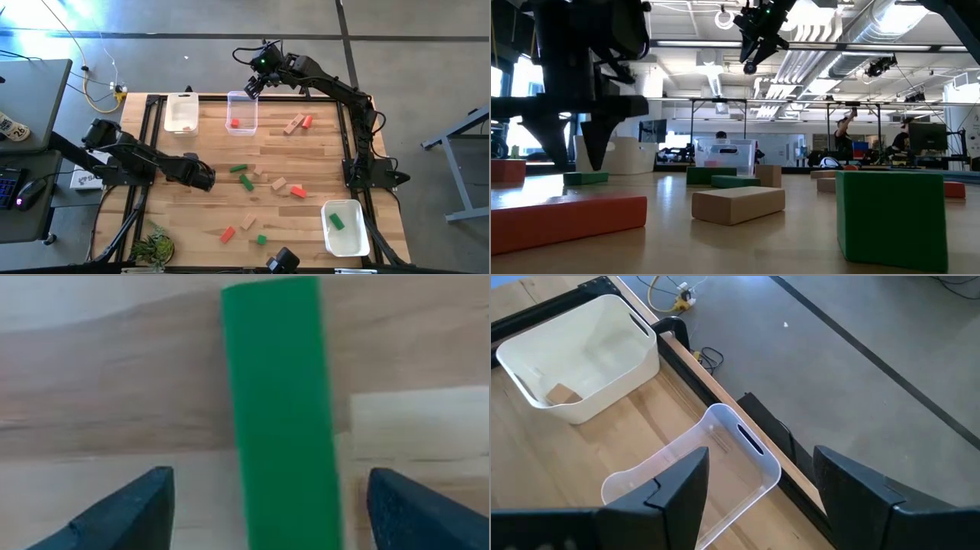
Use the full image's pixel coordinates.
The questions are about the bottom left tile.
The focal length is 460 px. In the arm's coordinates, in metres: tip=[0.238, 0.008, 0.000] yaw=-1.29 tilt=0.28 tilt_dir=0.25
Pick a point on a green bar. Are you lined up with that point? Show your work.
Green bar: at (276, 428)
Going straight down, the gripper lands at: (279, 491)
Offset right in the picture ≈ -0.001 m
Offset up in the picture ≈ 0.015 m
Picture right, in the arm's axes = (cos(yaw), sin(yaw)) = (cos(-1.29), sin(-1.29)) = (0.277, -0.961)
Picture up, in the arm's axes = (-sin(yaw), cos(yaw)) = (0.961, 0.277)
Move = offset right · picture right + offset up · picture up = -0.001 · (0.277, -0.961) + 0.015 · (0.961, 0.277) = (0.014, 0.005) m
Goal = tip + move = (0.238, 0.008) + (0.014, 0.005) = (0.252, 0.013) m
Length of the move = √(0.014² + 0.005²) = 0.015 m
Lined up (within 0.02 m)? 0.015 < 0.02, so yes
